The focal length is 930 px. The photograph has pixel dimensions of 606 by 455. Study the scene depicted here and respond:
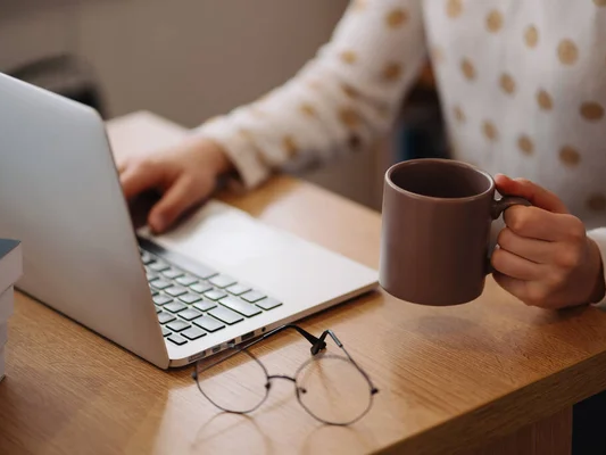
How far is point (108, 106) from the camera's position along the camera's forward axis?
6.65ft

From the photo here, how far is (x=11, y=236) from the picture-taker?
0.84 meters

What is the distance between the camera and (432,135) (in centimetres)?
236

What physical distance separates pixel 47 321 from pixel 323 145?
1.67ft

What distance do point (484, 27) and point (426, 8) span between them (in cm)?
10

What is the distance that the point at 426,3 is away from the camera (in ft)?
3.99

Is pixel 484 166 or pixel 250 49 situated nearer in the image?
pixel 484 166

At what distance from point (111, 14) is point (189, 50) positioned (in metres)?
0.23

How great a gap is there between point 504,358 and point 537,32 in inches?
19.0

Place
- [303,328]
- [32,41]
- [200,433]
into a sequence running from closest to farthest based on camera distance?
[200,433] < [303,328] < [32,41]

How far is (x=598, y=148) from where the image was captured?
3.50ft

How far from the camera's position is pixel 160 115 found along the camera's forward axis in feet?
7.04

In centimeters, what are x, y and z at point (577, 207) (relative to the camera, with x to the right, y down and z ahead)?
(33, -2, 112)

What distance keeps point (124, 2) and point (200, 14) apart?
22cm

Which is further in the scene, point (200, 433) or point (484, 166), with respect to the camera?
point (484, 166)

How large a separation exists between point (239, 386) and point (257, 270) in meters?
0.20

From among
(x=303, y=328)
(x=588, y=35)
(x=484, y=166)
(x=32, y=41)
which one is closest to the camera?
(x=303, y=328)

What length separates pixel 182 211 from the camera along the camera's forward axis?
1055 mm

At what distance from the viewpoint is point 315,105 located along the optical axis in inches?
49.3

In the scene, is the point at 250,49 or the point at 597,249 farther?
the point at 250,49

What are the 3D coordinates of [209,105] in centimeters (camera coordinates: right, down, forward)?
(-23, -30, 224)

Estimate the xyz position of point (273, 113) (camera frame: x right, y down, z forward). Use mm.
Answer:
(-39, -152, 1232)

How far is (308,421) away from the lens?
27.3 inches
